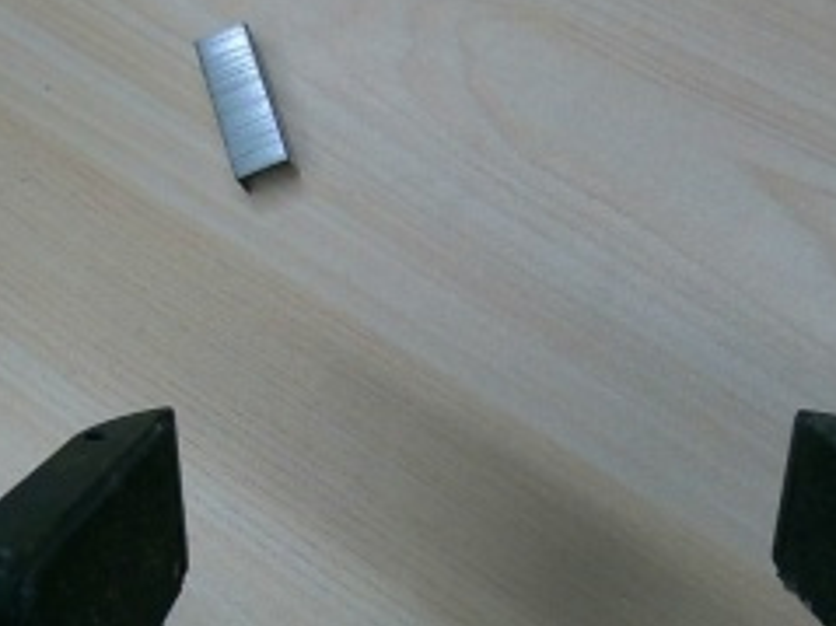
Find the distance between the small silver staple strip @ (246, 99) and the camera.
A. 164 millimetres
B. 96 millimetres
A.

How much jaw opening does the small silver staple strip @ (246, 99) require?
13 millimetres

